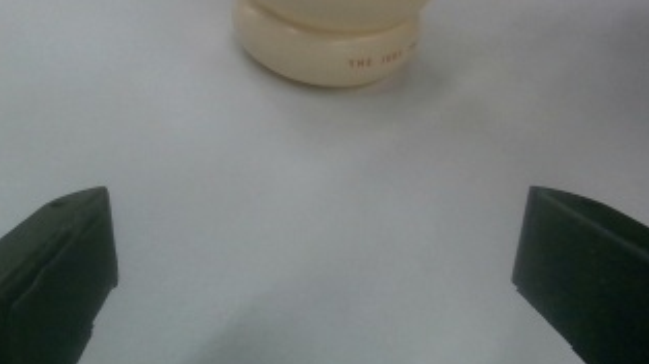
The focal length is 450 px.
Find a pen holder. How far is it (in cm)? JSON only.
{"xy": [333, 17], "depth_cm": 19.8}
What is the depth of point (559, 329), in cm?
8.2
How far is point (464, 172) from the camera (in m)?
0.202
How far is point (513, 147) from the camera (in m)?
0.216
